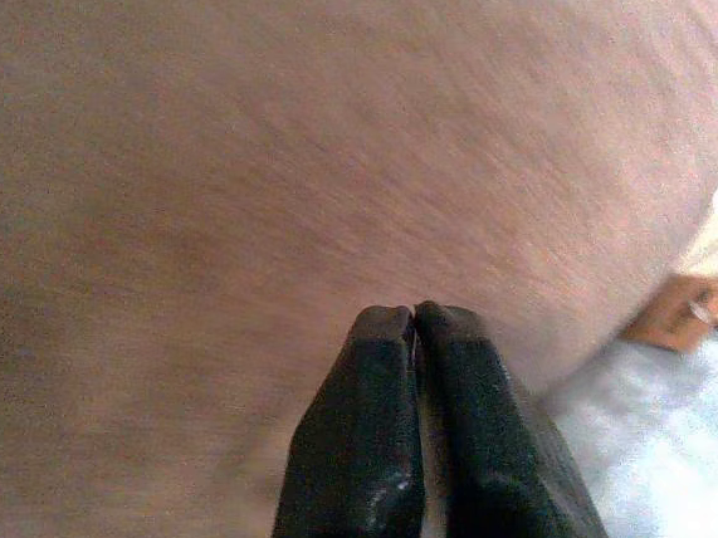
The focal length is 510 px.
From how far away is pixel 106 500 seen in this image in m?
0.12

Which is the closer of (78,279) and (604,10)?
(78,279)

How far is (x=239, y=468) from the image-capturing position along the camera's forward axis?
0.402 feet

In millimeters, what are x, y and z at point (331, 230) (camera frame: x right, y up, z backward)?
(-7, 10, -135)

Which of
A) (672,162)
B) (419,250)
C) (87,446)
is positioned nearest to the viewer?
(87,446)

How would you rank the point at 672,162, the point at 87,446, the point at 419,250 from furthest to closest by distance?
the point at 672,162 → the point at 419,250 → the point at 87,446

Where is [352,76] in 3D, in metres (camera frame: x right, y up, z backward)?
(-0.002, 0.058, -0.155)

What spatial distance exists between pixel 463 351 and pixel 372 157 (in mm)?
84

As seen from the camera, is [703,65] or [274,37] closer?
[274,37]

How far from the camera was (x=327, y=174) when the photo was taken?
140mm

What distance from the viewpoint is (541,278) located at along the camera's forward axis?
0.15m

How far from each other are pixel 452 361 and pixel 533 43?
5.80 inches

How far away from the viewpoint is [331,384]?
73 mm

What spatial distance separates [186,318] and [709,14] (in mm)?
250

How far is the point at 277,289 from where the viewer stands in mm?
128

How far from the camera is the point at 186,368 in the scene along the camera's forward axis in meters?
0.12

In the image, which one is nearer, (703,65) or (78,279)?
(78,279)

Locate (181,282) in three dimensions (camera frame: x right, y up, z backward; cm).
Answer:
(-4.3, -0.3, -12.5)

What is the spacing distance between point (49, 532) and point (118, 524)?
1.4cm

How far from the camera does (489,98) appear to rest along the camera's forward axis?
0.530 ft

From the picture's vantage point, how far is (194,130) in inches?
5.52

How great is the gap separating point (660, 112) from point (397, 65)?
3.94 inches

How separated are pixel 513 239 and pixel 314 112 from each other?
0.07 m
